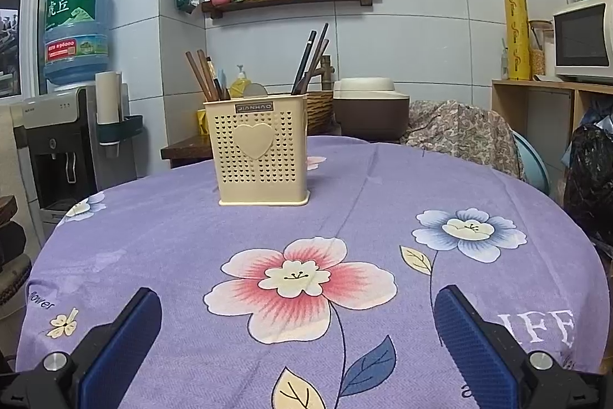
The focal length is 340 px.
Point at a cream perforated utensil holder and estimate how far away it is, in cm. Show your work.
Location: (258, 137)
Edge pixels: (213, 152), (306, 149)
Size in pixels = √((306 - 213)² + (152 - 149)²) = 93 px
Actual size ≈ 13.3 cm
Depth = focal length · actual size / size in pixels = 340 · 13.3 / 93 = 48.6 cm
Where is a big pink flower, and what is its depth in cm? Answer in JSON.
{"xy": [285, 290], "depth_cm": 28.9}
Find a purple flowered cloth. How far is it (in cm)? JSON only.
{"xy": [298, 408], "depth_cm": 16.8}
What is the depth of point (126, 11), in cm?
103.6
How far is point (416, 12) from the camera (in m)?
1.250
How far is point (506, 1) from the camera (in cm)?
100.9
